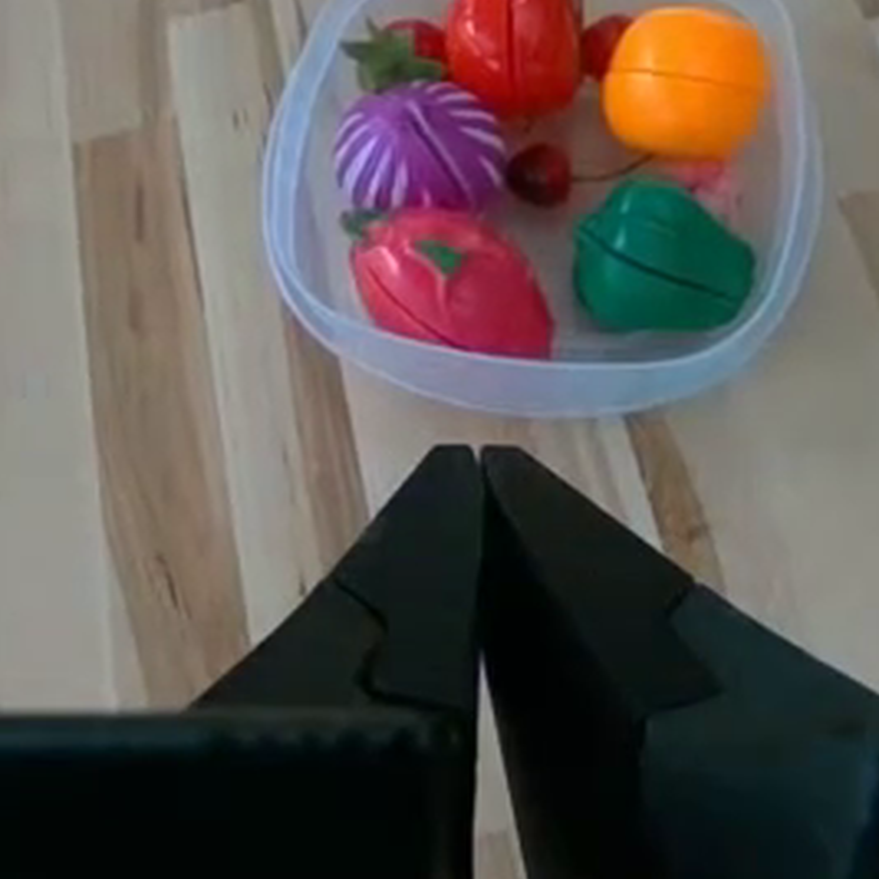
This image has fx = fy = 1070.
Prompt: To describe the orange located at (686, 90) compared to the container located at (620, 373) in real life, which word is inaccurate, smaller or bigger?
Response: bigger

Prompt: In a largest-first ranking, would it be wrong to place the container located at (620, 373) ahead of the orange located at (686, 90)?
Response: no

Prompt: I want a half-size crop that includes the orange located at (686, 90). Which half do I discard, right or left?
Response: left

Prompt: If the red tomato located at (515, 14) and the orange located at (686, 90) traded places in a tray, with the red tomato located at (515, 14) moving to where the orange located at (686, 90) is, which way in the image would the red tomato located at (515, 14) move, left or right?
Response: right

